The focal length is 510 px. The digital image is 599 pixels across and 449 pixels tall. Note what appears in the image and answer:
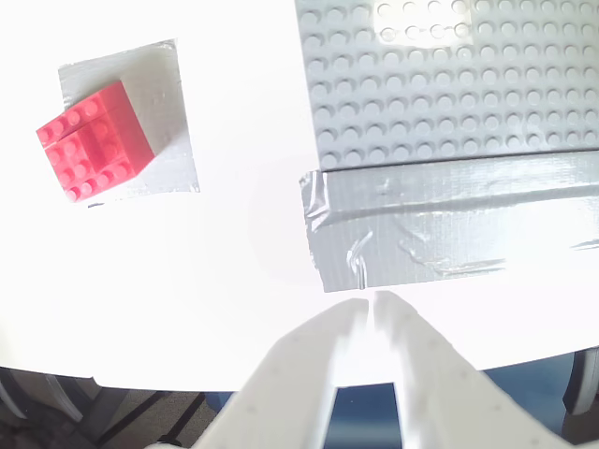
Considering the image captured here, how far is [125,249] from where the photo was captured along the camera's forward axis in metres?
0.200

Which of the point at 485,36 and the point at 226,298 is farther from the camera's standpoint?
the point at 226,298

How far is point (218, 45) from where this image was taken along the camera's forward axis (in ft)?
0.545

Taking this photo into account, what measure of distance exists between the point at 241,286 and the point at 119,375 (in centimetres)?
9.5

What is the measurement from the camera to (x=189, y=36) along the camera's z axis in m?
0.166

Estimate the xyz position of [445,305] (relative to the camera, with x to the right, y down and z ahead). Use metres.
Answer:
(0.052, 0.042, 0.197)

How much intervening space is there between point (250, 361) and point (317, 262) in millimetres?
62

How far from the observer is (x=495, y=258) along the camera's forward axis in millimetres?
187

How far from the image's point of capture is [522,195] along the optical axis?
0.576 ft

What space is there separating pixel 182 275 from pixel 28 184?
84mm

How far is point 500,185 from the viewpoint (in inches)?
6.87

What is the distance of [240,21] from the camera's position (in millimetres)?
162

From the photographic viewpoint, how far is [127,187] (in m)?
0.190

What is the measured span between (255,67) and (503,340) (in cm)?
15.2

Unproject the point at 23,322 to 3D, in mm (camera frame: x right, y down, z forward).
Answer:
(-159, 66, 226)

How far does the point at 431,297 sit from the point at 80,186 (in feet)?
0.464

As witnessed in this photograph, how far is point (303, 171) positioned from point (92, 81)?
0.295 ft

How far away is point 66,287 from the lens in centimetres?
21.2

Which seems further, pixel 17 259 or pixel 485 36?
pixel 17 259

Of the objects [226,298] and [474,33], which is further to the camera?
[226,298]

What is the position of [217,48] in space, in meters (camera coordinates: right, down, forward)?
(-0.034, -0.053, 0.167)
